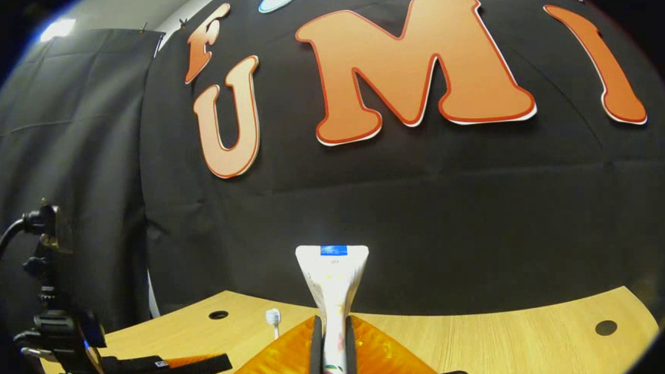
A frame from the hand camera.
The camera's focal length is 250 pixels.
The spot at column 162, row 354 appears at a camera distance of 28.8 centimeters.
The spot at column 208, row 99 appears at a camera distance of 58.3 centimeters.
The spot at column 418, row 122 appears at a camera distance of 33.0 centimeters.
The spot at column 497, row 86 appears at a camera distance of 25.6 centimeters.
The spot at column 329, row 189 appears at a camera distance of 43.0 centimeters.
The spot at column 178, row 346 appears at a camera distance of 32.9 centimeters.
